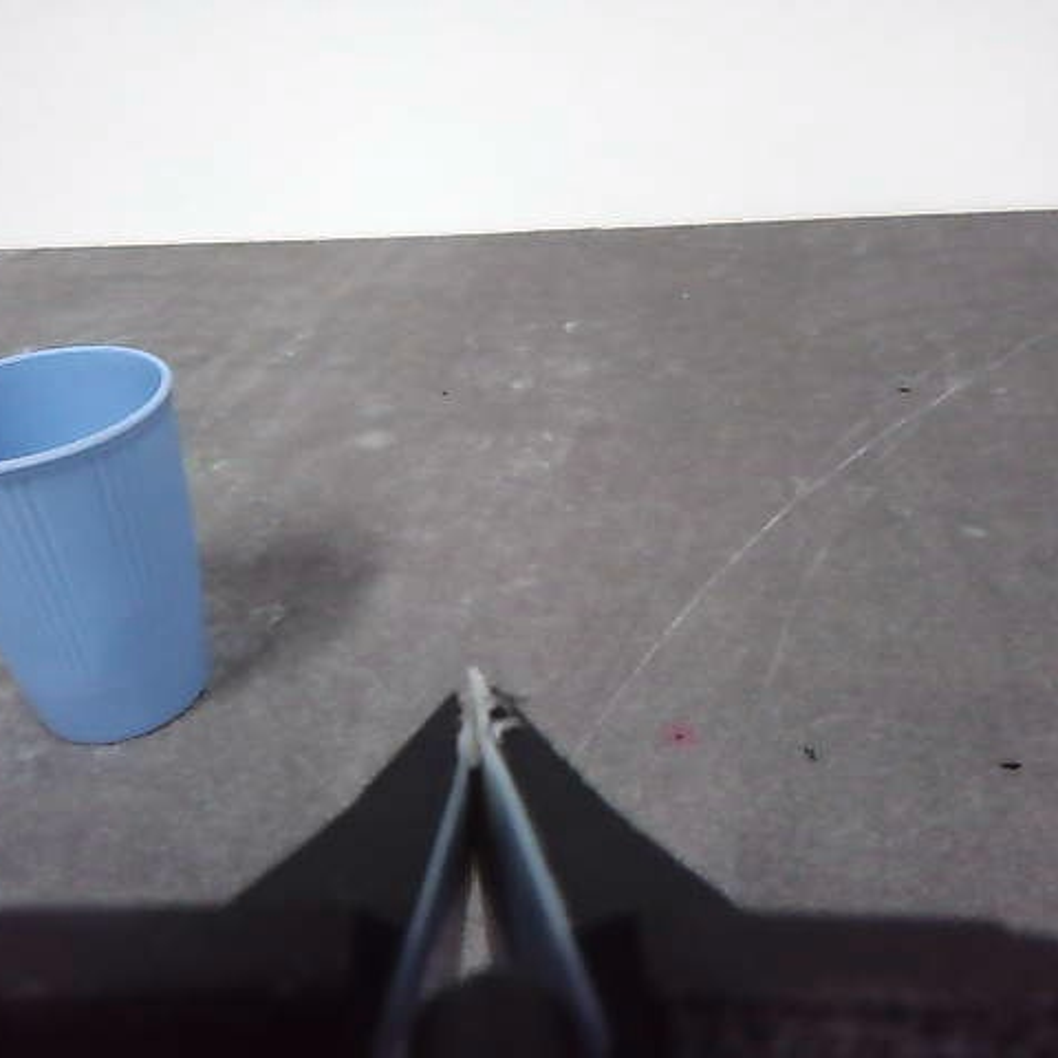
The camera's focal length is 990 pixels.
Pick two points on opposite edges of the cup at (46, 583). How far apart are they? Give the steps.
True span ~ 12.3 cm
Opposite edges: (13, 358), (70, 740)
Apparent span = sqrt((70 - 13)**2 + (740 - 358)**2) = 386 px
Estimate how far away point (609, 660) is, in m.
0.326
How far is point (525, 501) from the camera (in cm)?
41.7
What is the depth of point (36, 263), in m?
0.794
